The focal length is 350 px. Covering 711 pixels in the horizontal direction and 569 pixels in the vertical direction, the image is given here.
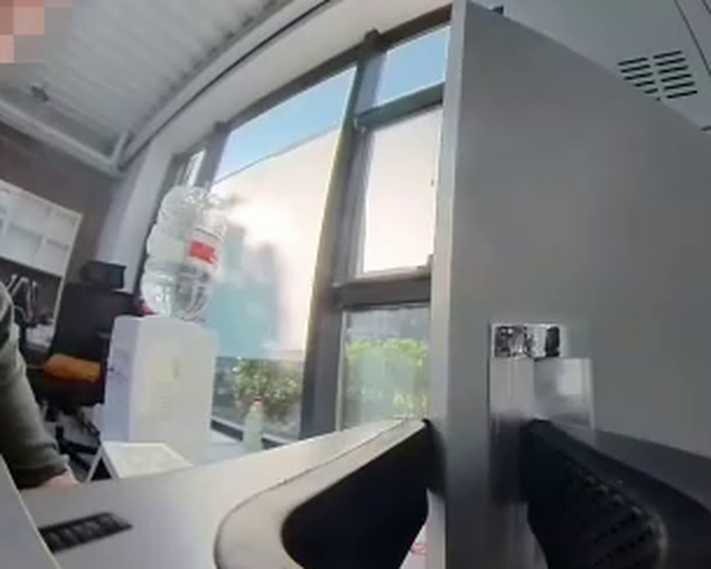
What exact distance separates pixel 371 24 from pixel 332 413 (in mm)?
2014

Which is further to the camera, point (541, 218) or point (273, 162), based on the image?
point (273, 162)

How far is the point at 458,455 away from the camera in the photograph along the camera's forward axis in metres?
0.100

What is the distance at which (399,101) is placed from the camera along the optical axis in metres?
1.507

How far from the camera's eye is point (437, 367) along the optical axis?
106 mm

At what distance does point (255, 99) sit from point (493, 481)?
9.967 feet

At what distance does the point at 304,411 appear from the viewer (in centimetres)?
141.6

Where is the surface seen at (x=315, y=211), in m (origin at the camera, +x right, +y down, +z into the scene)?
(-0.200, -0.351, 1.764)

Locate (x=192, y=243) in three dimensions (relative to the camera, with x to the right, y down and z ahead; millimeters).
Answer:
(-562, -128, 1251)

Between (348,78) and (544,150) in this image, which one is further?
(348,78)

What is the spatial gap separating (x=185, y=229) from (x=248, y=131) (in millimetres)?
1697

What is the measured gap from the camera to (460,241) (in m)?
0.105

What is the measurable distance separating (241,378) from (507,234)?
2.009 metres

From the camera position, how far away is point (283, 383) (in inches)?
65.89

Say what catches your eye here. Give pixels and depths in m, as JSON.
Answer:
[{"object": "door", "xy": [565, 206], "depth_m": 0.103}]

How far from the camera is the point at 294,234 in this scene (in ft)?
6.053

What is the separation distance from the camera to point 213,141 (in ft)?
9.776

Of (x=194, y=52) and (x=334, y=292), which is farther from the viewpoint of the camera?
(x=194, y=52)
